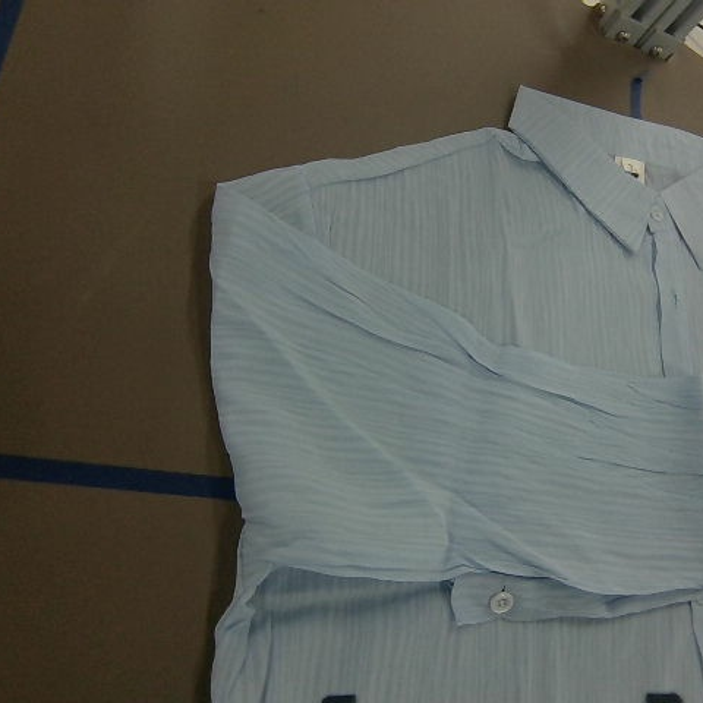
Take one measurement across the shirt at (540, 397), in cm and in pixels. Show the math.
Actual size ≈ 30.2 cm
Opposite edges: (479, 133), (591, 615)
Size in the image = √((591 - 479)² + (615 - 133)²) = 495 px
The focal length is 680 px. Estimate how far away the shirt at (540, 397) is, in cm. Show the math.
Depth = focal length × actual size / size in the image = 680 × 30.2 / 495 = 41.5 cm
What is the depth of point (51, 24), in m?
0.349
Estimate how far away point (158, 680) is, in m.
0.278
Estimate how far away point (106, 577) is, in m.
0.281
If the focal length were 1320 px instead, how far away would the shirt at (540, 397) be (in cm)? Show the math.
Depth = focal length × actual size / size in the image = 1320 × 30.2 / 495 = 80.5 cm
